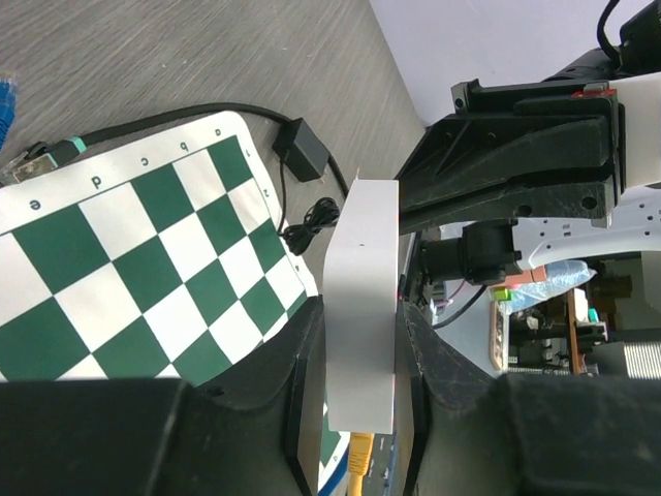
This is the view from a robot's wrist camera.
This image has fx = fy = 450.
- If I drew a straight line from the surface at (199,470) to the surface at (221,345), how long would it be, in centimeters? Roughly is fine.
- Around 30 cm
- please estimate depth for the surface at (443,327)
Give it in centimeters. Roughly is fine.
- Around 72 cm
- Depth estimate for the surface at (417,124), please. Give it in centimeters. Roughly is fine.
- Around 77 cm
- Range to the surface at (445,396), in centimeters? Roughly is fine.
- Around 6 cm
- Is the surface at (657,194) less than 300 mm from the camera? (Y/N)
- N
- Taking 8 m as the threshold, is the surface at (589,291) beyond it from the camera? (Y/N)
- N
